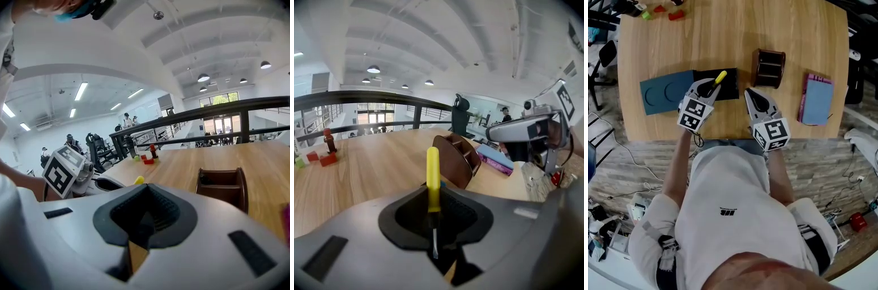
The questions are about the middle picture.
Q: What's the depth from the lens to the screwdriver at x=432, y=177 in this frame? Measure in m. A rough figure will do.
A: That's 0.10 m.
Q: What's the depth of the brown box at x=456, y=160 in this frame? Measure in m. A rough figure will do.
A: That's 0.24 m.
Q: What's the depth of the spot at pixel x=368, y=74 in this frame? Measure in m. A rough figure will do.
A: That's 3.34 m.
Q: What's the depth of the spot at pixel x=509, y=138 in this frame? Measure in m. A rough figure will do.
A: That's 0.11 m.
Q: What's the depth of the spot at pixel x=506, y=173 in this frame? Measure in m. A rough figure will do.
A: That's 0.36 m.
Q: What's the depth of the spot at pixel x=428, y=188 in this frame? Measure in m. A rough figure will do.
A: That's 0.10 m.
